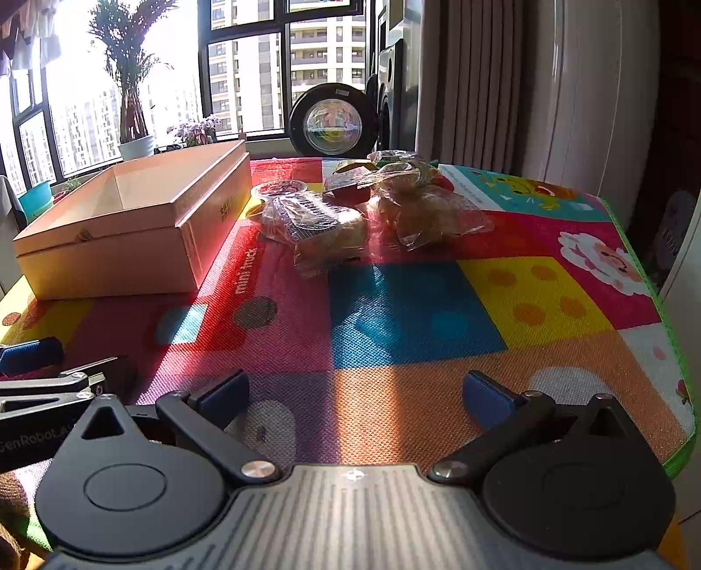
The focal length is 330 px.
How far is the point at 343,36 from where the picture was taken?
1.95 m

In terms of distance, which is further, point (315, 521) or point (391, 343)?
point (391, 343)

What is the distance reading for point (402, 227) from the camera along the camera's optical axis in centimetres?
23.4

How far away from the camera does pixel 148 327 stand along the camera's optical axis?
185 millimetres

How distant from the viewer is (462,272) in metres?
0.23

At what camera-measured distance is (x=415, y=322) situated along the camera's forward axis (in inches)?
7.59

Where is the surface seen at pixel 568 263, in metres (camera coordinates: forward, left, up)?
(0.248, -0.191, 0.030)

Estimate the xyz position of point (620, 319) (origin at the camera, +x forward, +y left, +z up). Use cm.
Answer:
(18.9, -20.3, -1.8)

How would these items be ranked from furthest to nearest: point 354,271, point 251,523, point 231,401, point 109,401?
point 354,271 → point 231,401 → point 109,401 → point 251,523

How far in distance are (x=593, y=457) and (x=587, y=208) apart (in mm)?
465

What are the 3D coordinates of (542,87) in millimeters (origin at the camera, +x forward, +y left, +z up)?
(588, -463, 517)

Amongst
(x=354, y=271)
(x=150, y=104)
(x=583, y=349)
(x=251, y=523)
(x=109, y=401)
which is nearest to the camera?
(x=251, y=523)

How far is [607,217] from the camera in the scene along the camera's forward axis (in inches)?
14.17

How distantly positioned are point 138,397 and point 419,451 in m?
0.15

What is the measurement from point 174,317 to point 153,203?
251mm

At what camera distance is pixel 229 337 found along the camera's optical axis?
0.18 metres

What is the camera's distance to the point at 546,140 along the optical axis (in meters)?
0.62

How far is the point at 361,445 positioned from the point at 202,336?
11.5cm

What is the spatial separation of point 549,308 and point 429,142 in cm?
72.9

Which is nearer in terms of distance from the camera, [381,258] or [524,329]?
[524,329]

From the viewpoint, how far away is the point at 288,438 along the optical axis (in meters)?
0.13

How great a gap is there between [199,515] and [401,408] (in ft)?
0.38

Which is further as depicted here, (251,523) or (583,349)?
(583,349)
